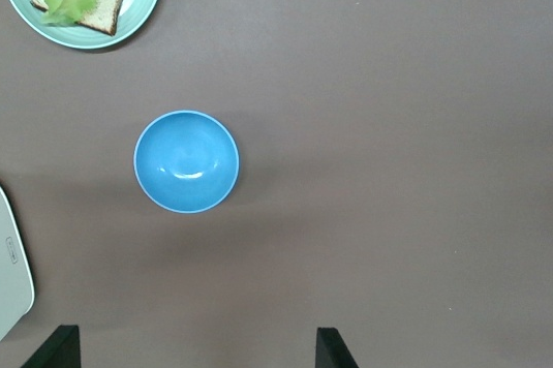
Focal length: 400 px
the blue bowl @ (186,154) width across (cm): 13
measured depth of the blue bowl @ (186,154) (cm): 55
